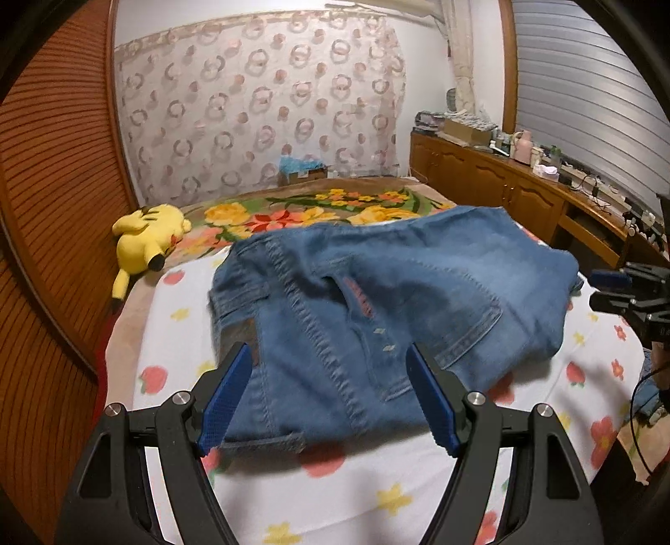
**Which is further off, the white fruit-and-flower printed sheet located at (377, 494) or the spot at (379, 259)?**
The spot at (379, 259)

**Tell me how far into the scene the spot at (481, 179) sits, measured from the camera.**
135 centimeters

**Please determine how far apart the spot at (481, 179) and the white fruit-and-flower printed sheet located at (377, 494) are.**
173 centimeters

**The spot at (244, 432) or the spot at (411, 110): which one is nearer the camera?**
The spot at (244, 432)

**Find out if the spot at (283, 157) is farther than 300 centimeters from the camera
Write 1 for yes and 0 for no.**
0

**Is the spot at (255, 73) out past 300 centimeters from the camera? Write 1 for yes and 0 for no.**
0

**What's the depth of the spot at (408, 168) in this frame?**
202 centimeters

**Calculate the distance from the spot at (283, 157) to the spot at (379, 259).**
176 centimeters

